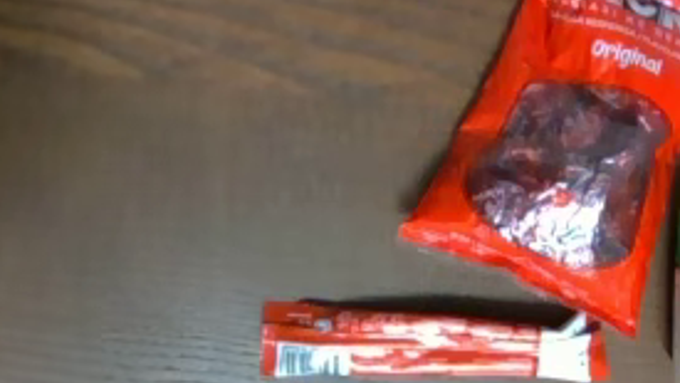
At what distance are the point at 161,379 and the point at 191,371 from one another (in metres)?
0.01

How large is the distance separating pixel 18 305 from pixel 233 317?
3.65 inches

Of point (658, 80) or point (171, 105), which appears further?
point (171, 105)

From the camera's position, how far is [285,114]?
14.07 inches

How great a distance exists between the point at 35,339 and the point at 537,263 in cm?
22.0

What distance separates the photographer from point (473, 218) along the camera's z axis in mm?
331

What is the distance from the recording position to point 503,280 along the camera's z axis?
357 mm

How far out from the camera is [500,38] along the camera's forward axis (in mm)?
354

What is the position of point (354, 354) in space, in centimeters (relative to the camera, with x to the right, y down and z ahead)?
(0.7, 7.1, 35.0)

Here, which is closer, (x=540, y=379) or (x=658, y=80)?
(x=658, y=80)

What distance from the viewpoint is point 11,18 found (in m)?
0.36

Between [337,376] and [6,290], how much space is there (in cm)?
14.9

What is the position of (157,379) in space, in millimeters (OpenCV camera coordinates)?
(-80, 84, 363)

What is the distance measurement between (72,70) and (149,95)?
3.4 centimetres

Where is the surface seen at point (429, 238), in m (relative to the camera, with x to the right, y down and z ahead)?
(0.038, 0.020, 0.340)

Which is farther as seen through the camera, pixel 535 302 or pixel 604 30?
pixel 535 302

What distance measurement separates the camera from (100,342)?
36.3cm

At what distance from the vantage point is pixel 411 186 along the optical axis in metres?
0.36

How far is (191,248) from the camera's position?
0.36 m

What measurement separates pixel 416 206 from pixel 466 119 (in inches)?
1.74

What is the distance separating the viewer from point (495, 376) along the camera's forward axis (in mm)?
360
